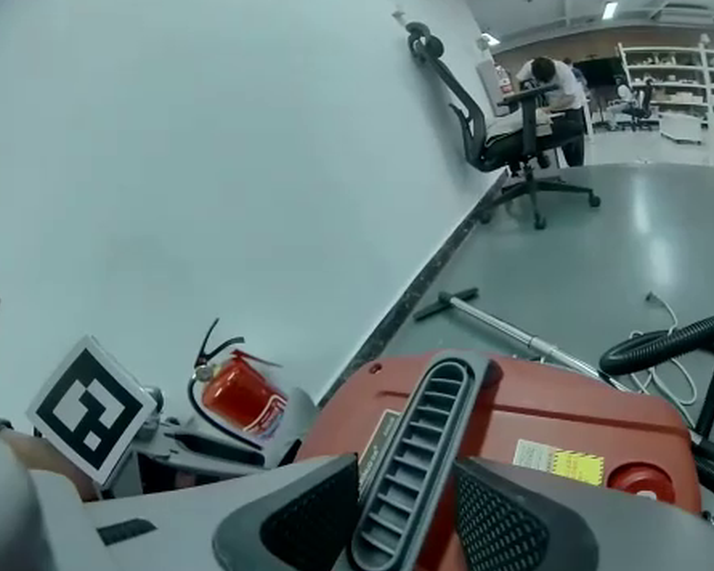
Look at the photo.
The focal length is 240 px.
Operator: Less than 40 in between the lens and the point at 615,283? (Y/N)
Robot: Y.
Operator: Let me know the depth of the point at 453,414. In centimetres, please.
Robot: I'd say 9.4 cm.
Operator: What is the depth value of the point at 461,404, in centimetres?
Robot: I'd say 9.7 cm.
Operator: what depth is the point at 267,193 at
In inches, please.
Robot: Looks like 25.6 in.
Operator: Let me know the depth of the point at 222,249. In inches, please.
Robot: 22.6 in, roughly.
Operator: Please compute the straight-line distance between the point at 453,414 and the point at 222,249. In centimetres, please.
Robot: They're about 62.4 cm apart.
